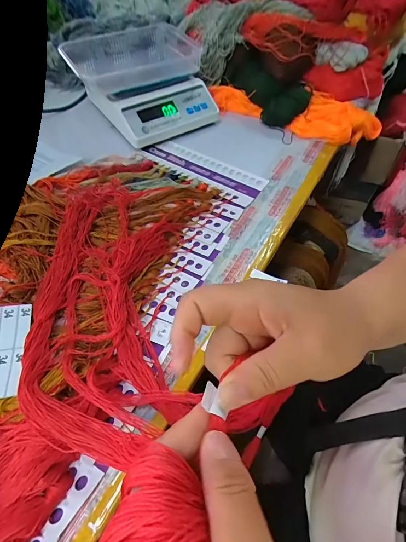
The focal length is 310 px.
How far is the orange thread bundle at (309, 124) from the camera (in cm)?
63.2
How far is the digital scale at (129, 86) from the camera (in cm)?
64.6
